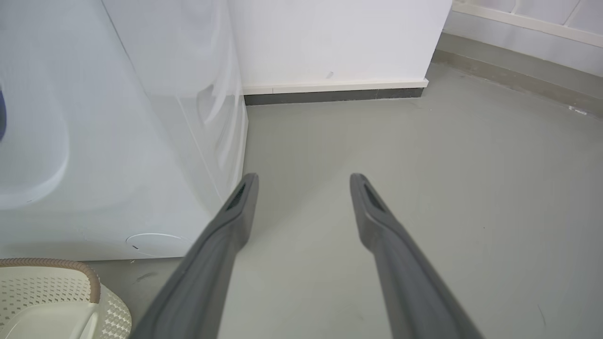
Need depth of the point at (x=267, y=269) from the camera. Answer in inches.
roughly 19.1 in

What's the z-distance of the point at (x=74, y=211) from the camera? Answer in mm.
roughly 326 mm

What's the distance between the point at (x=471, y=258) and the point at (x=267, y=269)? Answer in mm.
roughly 429 mm

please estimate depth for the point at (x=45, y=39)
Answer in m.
roughly 0.164 m

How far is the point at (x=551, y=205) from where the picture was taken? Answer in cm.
roughly 55.2 cm

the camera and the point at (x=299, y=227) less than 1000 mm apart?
yes

